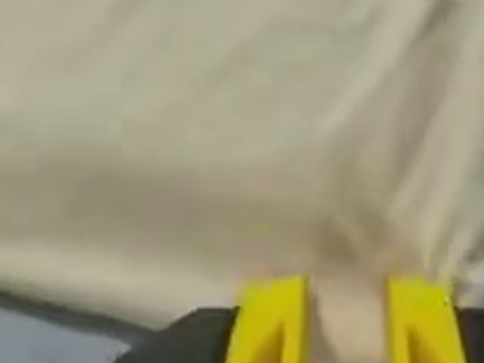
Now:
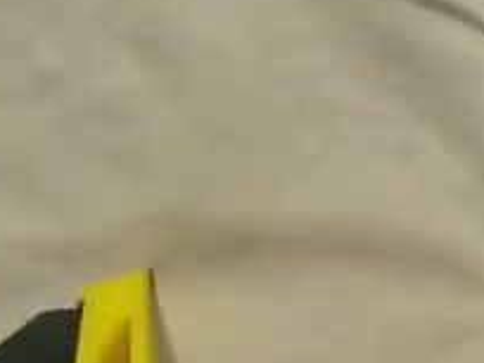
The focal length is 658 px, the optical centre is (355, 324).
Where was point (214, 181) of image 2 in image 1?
[31, 58]
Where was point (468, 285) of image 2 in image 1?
[215, 58]
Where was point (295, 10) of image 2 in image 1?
out of view
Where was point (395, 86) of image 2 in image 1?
out of view
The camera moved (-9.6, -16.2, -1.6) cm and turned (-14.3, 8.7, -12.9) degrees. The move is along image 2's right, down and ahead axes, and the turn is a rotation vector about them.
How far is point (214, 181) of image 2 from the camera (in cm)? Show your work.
In image 1: (31, 58)
Lens distortion: too large to triangulate
Depth ≈ 21.4 cm
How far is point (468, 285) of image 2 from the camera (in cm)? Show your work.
In image 1: (215, 58)
Lens distortion: too large to triangulate
Depth ≈ 21.8 cm
